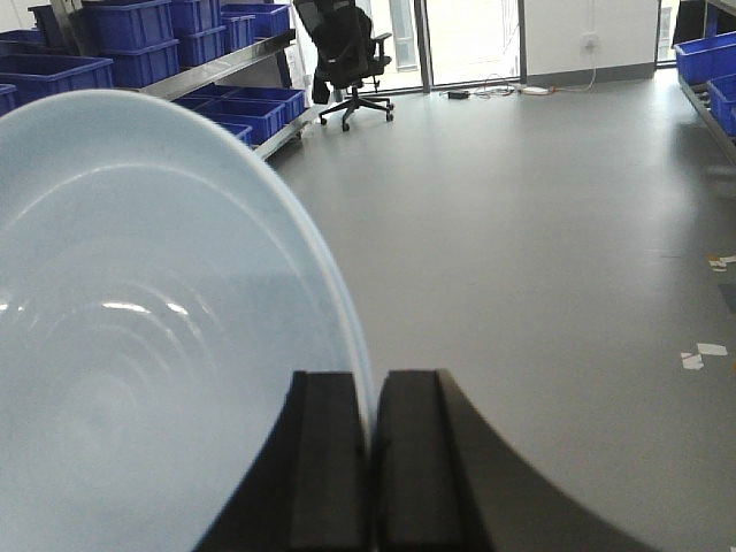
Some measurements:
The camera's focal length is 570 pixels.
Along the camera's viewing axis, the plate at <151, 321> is 0.17m out.
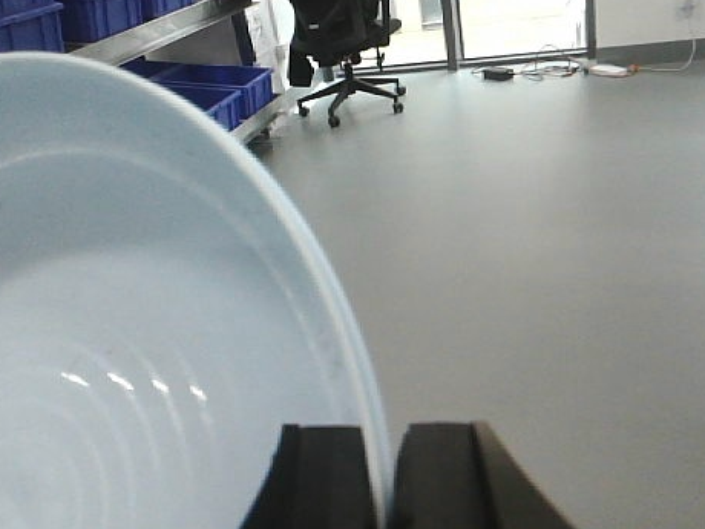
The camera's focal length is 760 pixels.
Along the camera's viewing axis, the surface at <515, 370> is 1.80m out.
